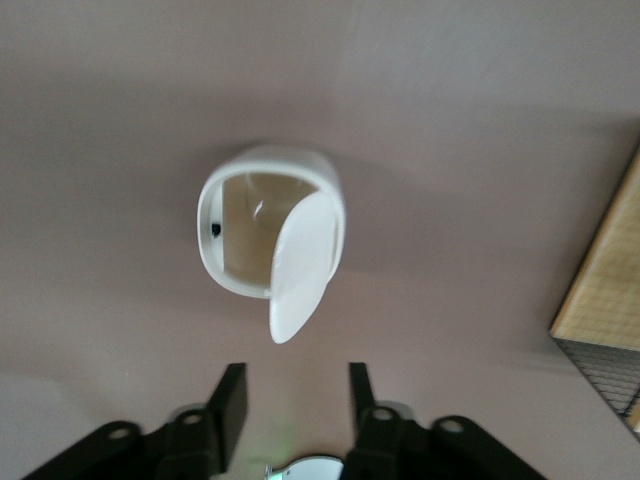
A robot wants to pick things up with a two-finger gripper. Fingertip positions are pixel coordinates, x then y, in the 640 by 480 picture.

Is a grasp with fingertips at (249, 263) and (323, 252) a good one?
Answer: Yes

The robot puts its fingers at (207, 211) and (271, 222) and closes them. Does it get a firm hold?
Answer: No

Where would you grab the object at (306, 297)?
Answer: [[251, 321], [333, 320]]

